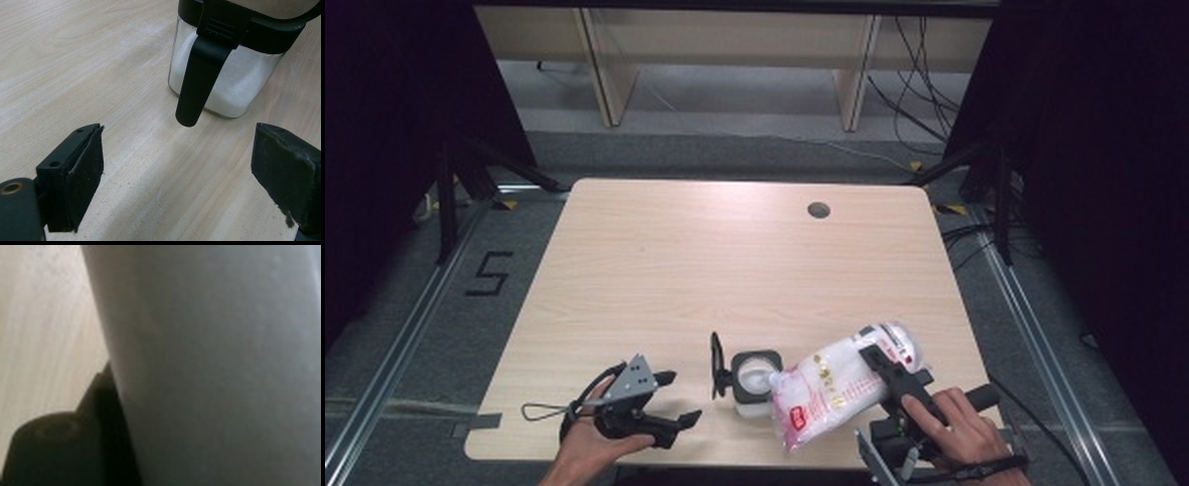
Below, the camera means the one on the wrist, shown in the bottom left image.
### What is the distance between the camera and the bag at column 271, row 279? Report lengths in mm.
approximately 65 mm

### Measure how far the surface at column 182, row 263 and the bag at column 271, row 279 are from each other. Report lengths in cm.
approximately 1 cm

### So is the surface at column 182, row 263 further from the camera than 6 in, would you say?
no

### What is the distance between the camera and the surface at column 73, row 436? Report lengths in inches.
approximately 3 in

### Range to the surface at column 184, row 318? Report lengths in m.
approximately 0.07 m

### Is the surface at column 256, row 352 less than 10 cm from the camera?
yes

